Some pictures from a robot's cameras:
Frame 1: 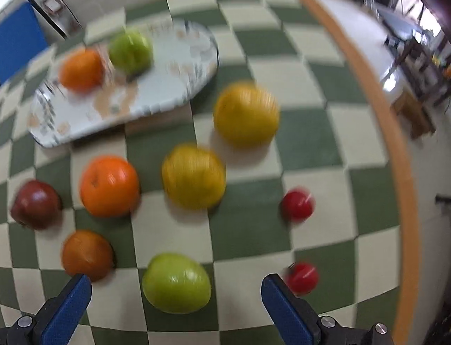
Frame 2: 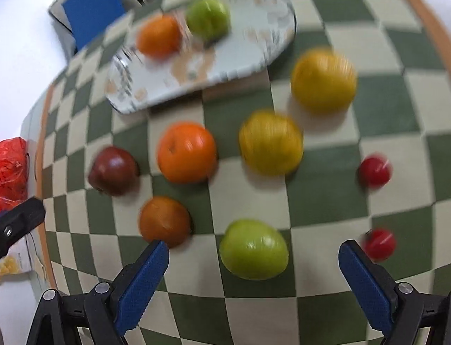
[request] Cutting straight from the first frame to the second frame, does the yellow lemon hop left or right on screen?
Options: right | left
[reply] right
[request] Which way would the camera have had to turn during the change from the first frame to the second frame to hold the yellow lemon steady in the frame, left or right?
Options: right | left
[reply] right
